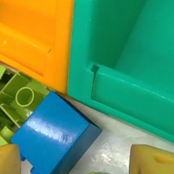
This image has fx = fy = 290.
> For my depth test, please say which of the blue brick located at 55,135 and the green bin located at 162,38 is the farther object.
green bin
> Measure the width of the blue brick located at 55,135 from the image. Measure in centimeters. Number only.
4.1
